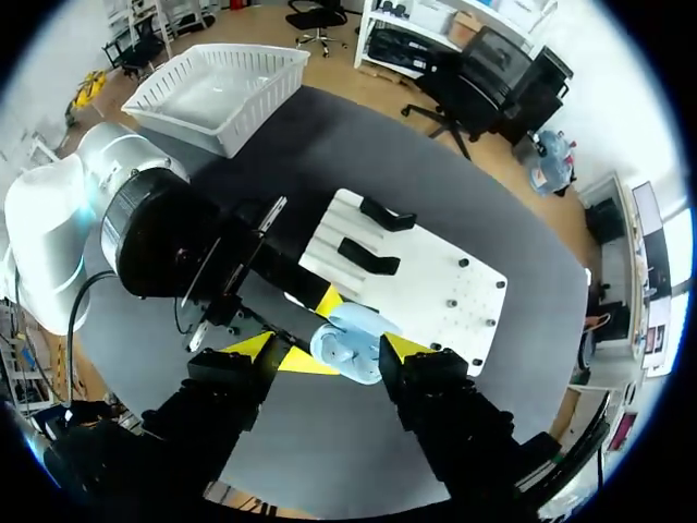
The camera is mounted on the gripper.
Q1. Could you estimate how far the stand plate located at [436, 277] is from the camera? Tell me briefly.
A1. The stand plate located at [436, 277] sits about 28.2 cm away.

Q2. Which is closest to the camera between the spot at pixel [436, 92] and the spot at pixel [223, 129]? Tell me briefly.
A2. The spot at pixel [223, 129] is closer to the camera.

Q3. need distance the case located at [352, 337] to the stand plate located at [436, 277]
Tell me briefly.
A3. Close to 19.6 cm.

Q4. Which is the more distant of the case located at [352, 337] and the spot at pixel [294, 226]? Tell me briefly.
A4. It would be the spot at pixel [294, 226].

